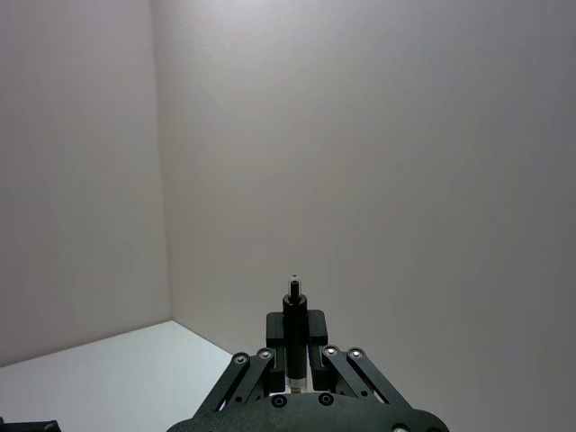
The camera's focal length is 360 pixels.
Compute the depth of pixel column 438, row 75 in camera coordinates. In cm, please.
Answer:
39.9 cm.
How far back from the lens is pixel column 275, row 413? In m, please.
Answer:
0.094 m.
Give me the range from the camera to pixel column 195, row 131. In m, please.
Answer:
0.780 m.
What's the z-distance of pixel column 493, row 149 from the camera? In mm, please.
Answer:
366 mm.
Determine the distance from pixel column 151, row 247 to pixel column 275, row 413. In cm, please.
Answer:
88.9 cm.
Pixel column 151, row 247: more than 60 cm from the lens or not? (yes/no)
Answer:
Yes.
